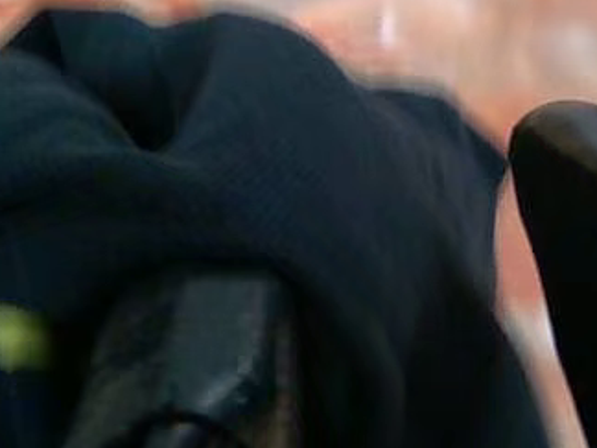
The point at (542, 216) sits nine centimetres from the camera.
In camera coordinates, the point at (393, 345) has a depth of seven centimetres.
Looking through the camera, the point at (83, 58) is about twelve centimetres away.
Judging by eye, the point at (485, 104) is twenty-three centimetres from the camera.
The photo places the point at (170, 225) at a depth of seven centimetres.
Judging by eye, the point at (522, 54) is twenty-four centimetres from the camera.
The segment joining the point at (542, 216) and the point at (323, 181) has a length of three centimetres.
